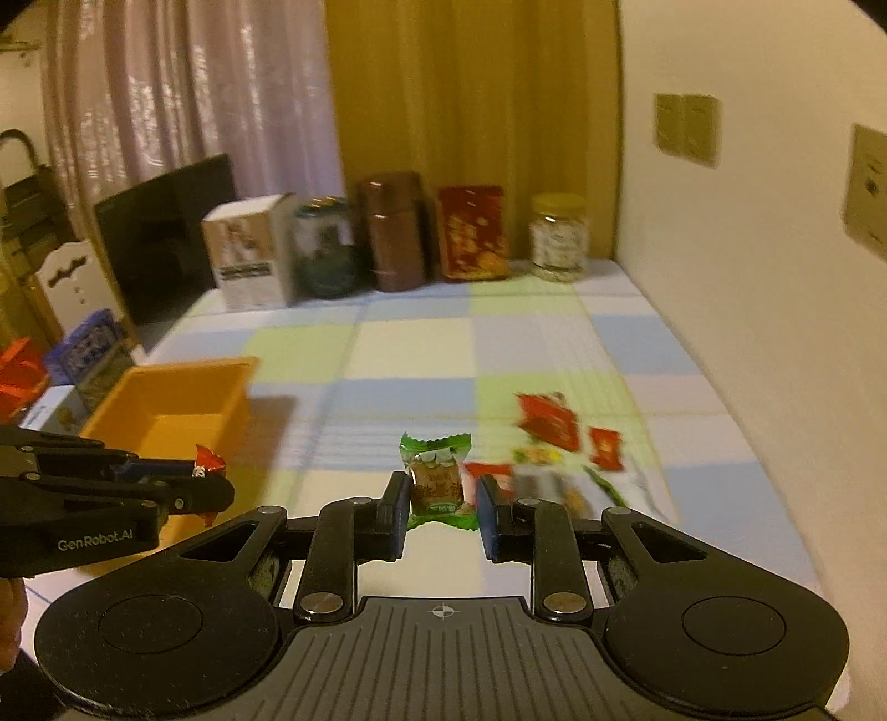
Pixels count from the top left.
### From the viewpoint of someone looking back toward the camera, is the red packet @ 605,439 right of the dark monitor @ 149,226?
no

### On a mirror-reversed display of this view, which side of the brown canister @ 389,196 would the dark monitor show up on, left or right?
right

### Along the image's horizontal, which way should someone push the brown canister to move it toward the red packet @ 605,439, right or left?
right

